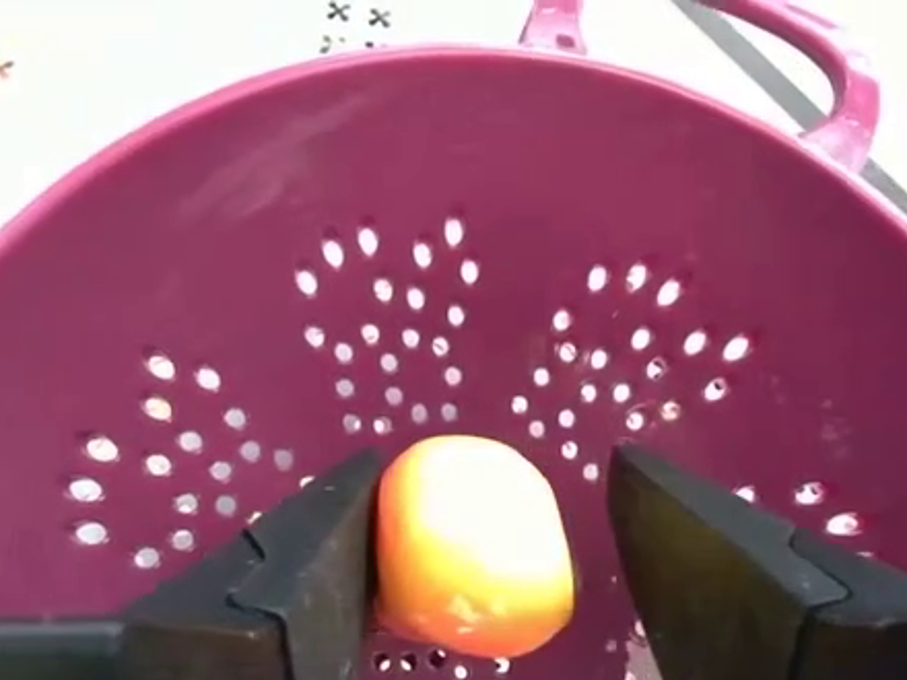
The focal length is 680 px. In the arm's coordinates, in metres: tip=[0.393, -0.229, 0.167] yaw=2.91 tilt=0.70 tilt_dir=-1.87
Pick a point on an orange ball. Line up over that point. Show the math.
Orange ball: at (473, 547)
Going straight down, the gripper lands at: (514, 482)
Error right in the picture: about -0.008 m
Error up in the picture: about -0.011 m
Picture right, in the arm's axes = (cos(yaw), sin(yaw)) = (cos(2.91), sin(2.91)) = (-0.973, 0.230)
Picture up, in the arm's axes = (-sin(yaw), cos(yaw)) = (-0.230, -0.973)
Move = error right * picture right + error up * picture up = -0.008 * (-0.973, 0.230) + (-0.011) * (-0.230, -0.973) = (0.010, 0.009) m
Goal = tip + move = (0.393, -0.229) + (0.010, 0.009) = (0.403, -0.220) m
Length of the move = sqrt(0.010^2 + 0.009^2) = 0.013 m
Lined up already (within 0.02 m)? 0.013 < 0.02, so yes
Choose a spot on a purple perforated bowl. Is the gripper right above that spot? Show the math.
Purple perforated bowl: at (473, 312)
Going straight down, the gripper lands at: (514, 482)
Error right in the picture: about -0.006 m
Error up in the picture: about 0.034 m
Picture right, in the arm's axes = (cos(yaw), sin(yaw)) = (cos(2.91), sin(2.91)) = (-0.973, 0.230)
Picture up, in the arm's axes = (-sin(yaw), cos(yaw)) = (-0.230, -0.973)
Move = error right * picture right + error up * picture up = -0.006 * (-0.973, 0.230) + 0.034 * (-0.230, -0.973) = (-0.002, -0.034) m
Goal = tip + move = (0.393, -0.229) + (-0.002, -0.034) = (0.391, -0.263) m
Length of the move = sqrt((-0.002)^2 + (-0.034)^2) = 0.034 m
Lined up (within 0.02 m)? 0.034 >= 0.02, so no
